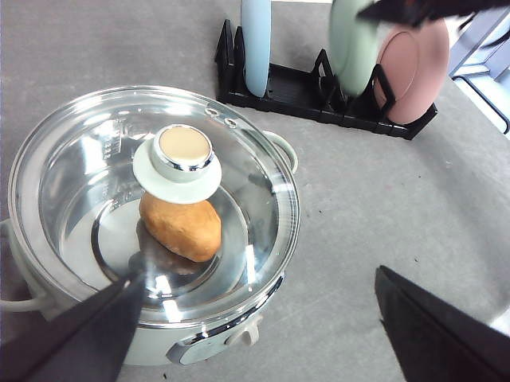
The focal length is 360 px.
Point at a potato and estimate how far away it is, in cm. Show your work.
Position in the image: (181, 228)
Edge pixels: (144, 223), (221, 234)
Apparent size = √((221 - 144)² + (234 - 223)²) = 78 px
Real size ≈ 7.6 cm
Distance from the camera = focal length × real size / apparent size = 360 × 7.6 / 78 = 35.1 cm
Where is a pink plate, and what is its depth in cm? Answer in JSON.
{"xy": [408, 72], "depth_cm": 63.8}
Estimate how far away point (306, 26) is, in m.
0.884
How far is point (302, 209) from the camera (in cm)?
54.6
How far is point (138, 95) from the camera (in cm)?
36.6
